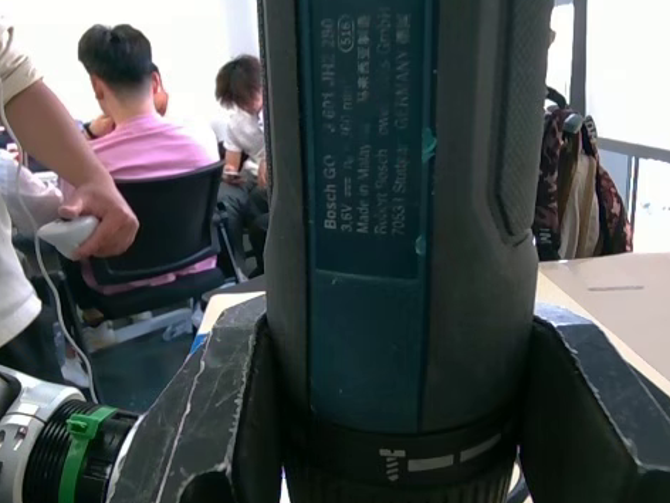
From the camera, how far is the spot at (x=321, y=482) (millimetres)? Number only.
78
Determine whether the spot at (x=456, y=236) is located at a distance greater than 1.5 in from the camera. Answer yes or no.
Yes.
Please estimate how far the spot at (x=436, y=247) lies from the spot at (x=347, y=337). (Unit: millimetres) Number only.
16
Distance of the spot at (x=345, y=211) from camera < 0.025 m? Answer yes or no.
No.
